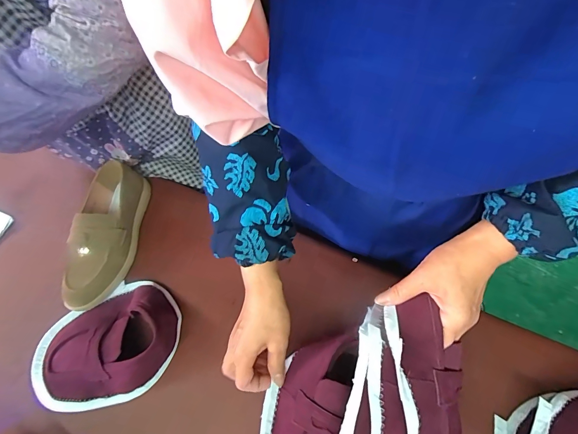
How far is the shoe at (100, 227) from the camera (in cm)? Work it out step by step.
Edges: (123, 163), (83, 311)
True size across the view ≈ 27.4 cm
Apparent size = sqrt((123 - 83)^2 + (311 - 163)^2) = 153 px
Focal length ≈ 310 px
Distance = focal length * true size / apparent size = 310 * 27.4 / 153 = 55.5 cm
